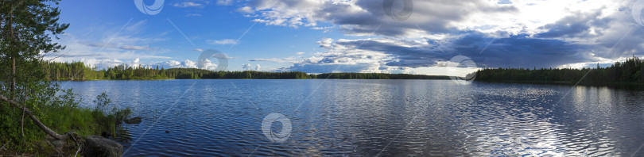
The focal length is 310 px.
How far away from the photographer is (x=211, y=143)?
2197 cm

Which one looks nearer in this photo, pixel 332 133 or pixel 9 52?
pixel 9 52

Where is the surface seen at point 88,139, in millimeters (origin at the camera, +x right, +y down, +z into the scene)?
(-13063, 3405, 17484)

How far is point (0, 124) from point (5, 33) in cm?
538

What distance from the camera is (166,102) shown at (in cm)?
5259

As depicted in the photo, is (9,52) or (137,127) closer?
(9,52)

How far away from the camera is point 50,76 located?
19203 millimetres

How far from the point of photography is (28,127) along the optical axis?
16266 mm

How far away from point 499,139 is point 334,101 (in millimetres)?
35327

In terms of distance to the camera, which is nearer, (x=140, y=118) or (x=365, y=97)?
(x=140, y=118)

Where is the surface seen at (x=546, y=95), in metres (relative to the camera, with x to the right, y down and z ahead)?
(55.73, 4.24, 77.50)

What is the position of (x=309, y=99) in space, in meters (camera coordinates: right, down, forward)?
(-2.42, 4.14, 61.31)

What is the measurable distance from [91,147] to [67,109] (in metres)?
11.5

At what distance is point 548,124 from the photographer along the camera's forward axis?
3162 centimetres

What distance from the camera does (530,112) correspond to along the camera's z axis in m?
42.0

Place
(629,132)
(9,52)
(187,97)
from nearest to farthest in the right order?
1. (9,52)
2. (629,132)
3. (187,97)

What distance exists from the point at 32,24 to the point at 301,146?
739 inches

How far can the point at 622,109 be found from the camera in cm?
4562

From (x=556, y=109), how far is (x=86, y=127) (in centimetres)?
5589

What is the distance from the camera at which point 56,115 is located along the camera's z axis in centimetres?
2194

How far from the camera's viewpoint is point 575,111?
42750 mm

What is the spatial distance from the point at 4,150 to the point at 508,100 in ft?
233

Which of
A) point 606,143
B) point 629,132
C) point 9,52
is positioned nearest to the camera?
point 9,52
